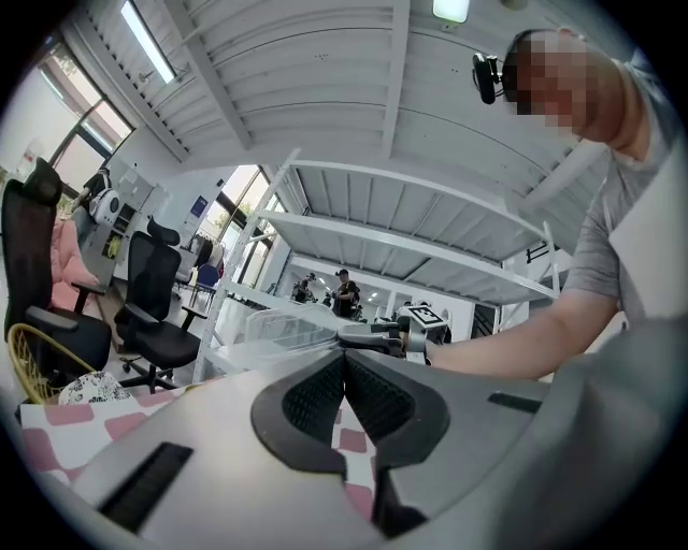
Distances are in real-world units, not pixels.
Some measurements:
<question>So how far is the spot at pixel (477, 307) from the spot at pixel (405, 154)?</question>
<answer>Roughly 346.6 centimetres.</answer>
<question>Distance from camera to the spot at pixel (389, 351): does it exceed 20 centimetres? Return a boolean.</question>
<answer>True</answer>
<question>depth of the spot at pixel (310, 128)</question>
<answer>Roughly 144.4 centimetres.</answer>
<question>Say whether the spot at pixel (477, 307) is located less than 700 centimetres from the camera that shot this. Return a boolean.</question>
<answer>True</answer>
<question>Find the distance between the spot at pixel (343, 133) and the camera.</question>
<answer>Roughly 144.1 centimetres.</answer>
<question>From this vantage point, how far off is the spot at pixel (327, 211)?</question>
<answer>Roughly 133.4 centimetres.</answer>
